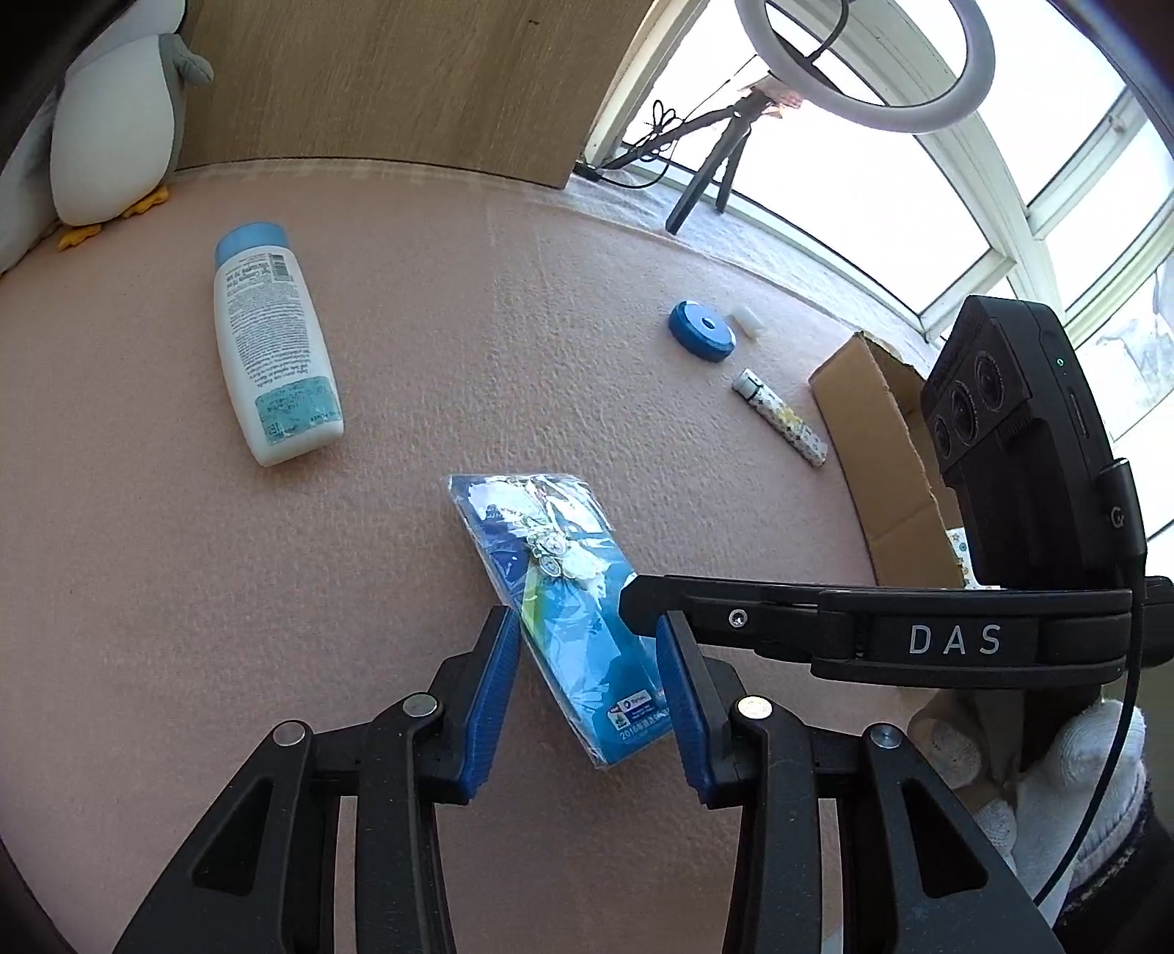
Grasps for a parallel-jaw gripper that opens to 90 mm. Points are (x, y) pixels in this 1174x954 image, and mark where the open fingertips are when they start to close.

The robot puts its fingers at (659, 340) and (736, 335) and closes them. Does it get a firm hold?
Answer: Yes

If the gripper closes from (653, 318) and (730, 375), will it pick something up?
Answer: No

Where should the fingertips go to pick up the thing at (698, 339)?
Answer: [[660, 304], [738, 367]]

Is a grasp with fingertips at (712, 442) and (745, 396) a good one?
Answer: No

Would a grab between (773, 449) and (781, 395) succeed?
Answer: Yes

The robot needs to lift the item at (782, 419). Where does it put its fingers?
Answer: [[768, 444], [787, 401]]

